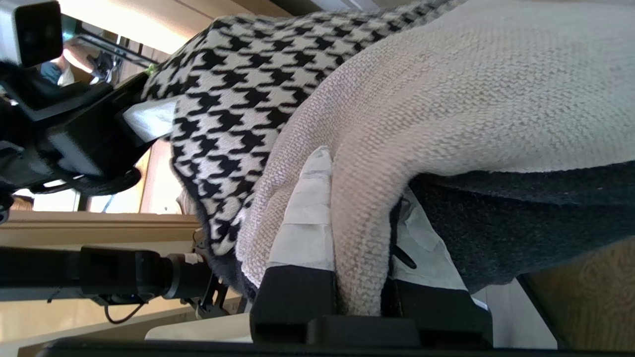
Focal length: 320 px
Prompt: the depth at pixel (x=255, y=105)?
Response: ~196 millimeters

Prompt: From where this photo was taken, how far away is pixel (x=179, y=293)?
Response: ~634 millimeters

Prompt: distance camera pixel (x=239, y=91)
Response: ~201 millimeters

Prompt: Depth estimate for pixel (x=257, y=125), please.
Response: ~191 millimeters

